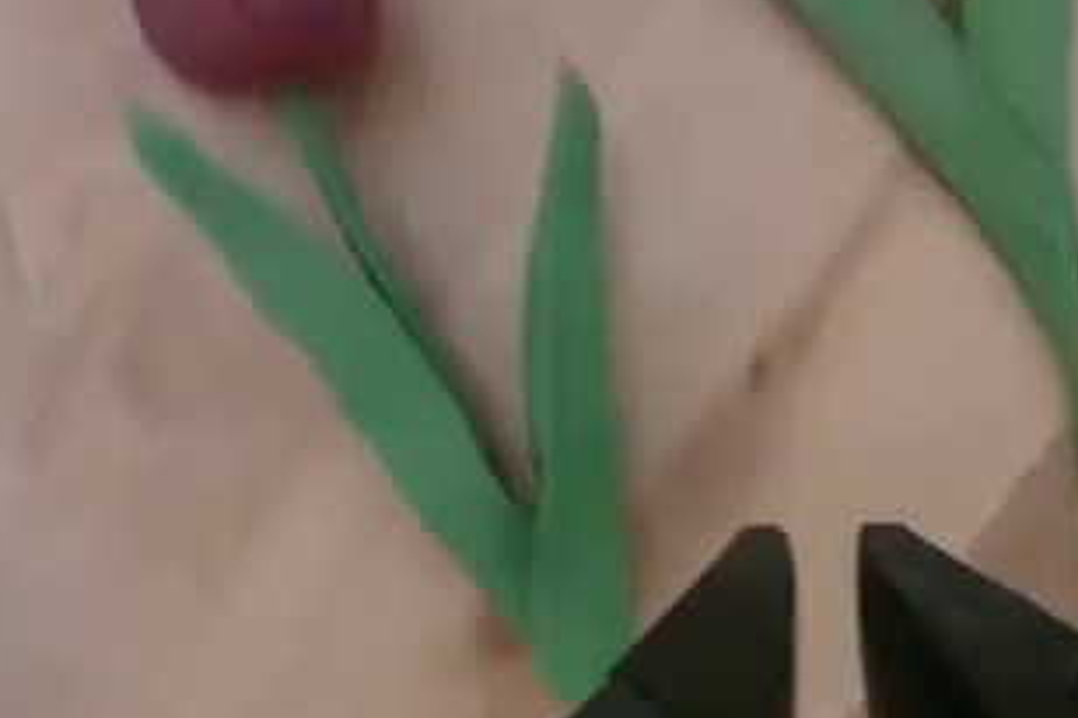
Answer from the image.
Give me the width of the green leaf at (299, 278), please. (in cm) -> 1.4
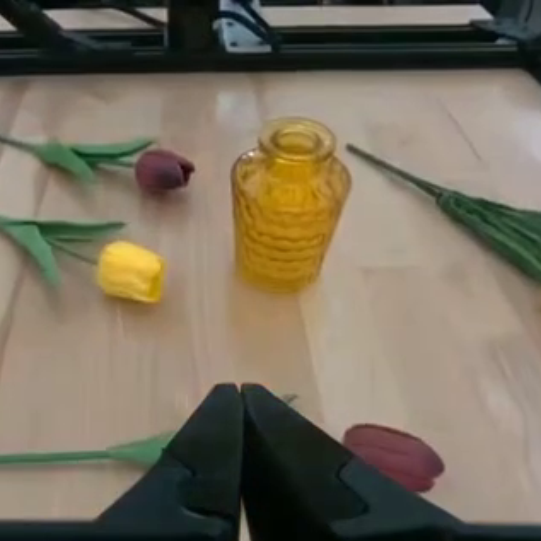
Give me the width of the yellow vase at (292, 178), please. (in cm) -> 6.4
